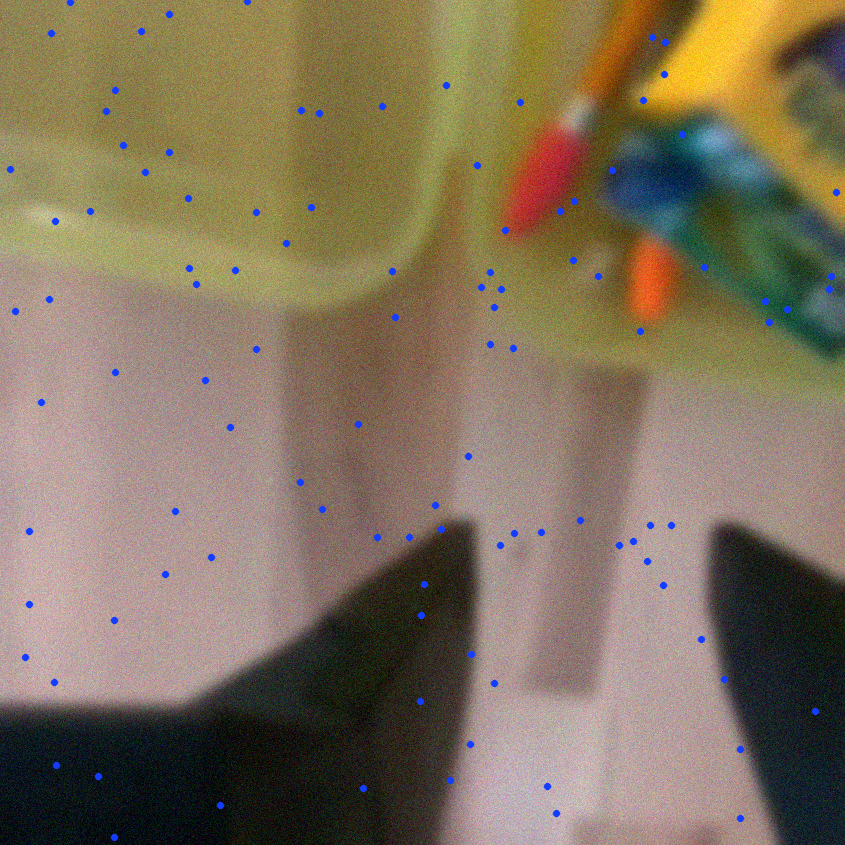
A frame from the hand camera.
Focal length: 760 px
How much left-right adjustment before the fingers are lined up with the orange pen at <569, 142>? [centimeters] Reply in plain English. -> The left/right gap between the gripper fingers and the orange pen at <569, 142> measures 0.4 cm to the left.
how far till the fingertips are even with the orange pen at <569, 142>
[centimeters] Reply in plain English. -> The fingertips would draw even with the orange pen at <569, 142> after a forward move of 7.8 cm.
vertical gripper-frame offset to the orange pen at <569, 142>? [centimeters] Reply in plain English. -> In the gripper's frame, the orange pen at <569, 142>'s up/down displacement from the approach line is 5.8 cm up.
